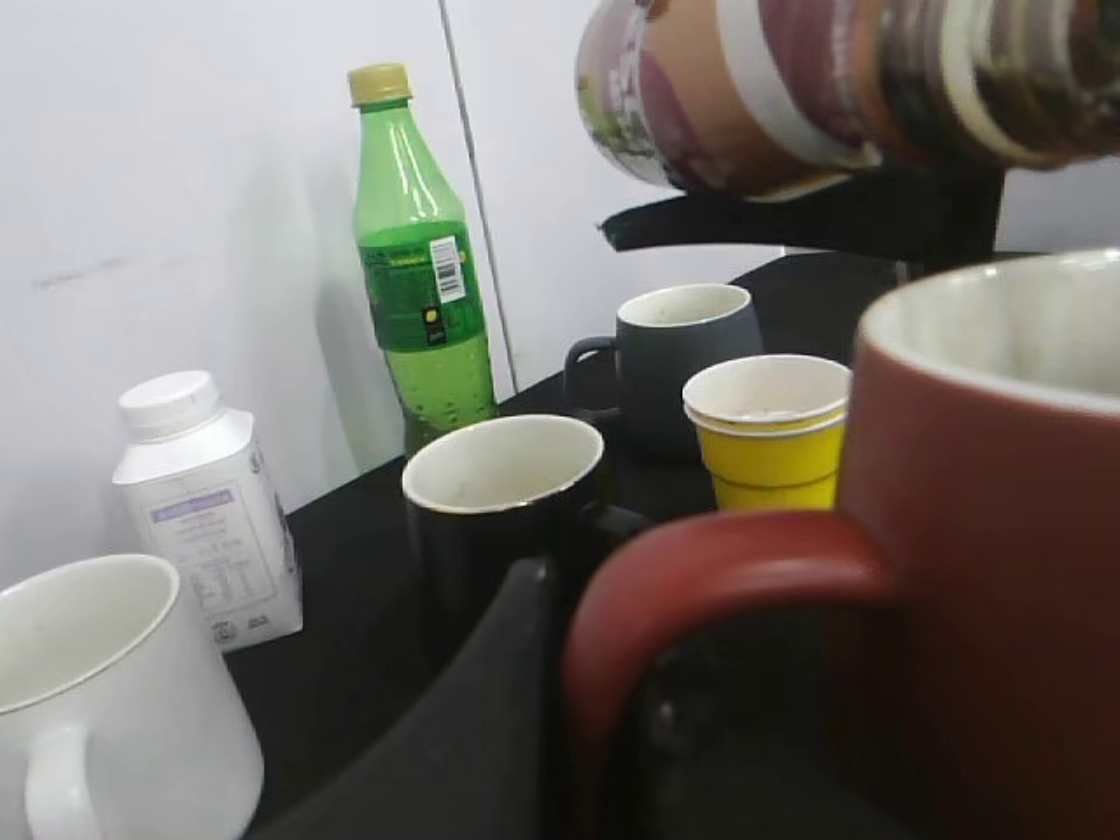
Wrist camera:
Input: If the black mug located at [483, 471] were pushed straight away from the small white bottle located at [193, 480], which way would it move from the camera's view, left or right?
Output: right
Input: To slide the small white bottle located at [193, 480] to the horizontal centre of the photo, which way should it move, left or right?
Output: right
